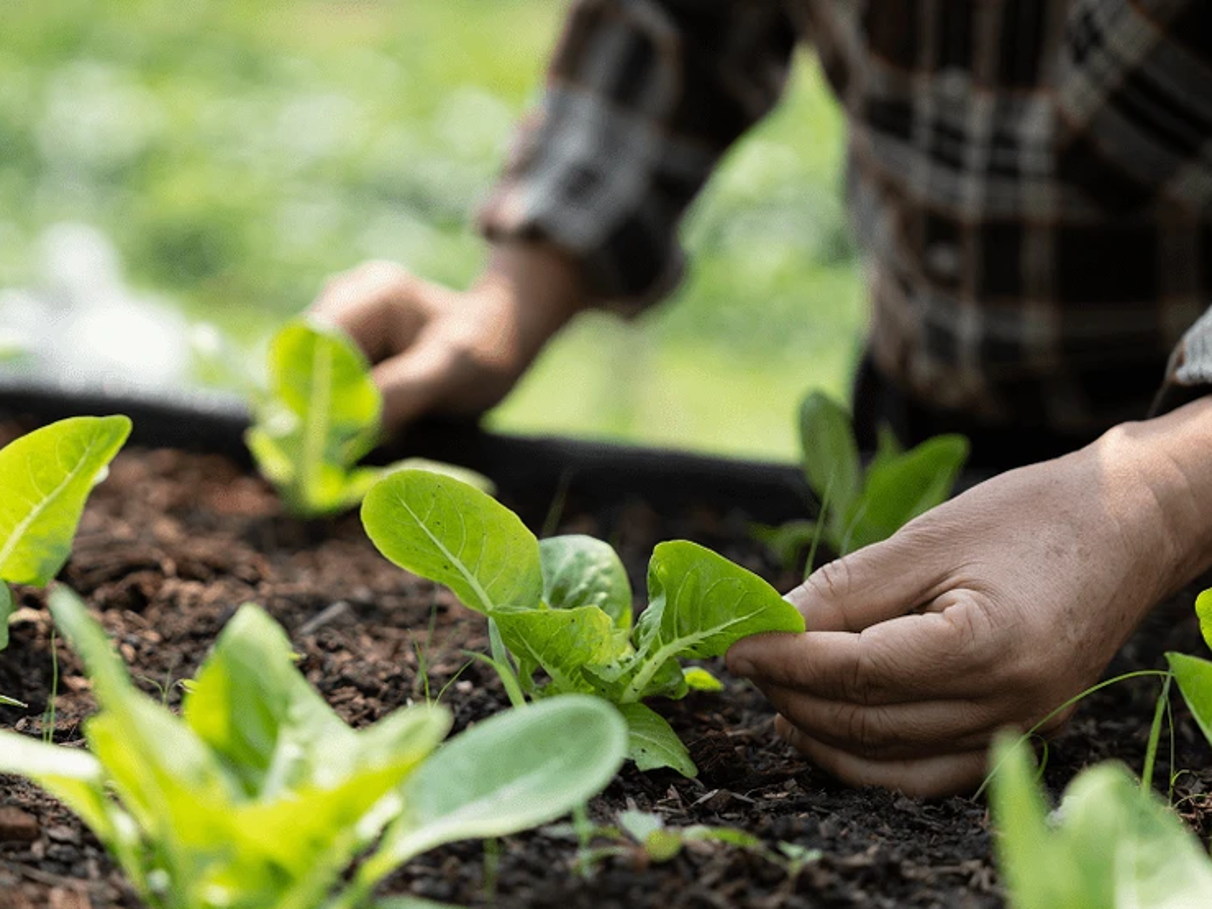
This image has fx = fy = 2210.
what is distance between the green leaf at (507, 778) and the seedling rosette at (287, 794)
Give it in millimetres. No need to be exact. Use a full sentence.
The distance of the green leaf at (507, 778) from the seedling rosette at (287, 794) is about 47 mm.
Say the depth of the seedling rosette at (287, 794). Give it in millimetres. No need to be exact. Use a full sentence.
By my estimate, the seedling rosette at (287, 794) is 470 mm from the camera.
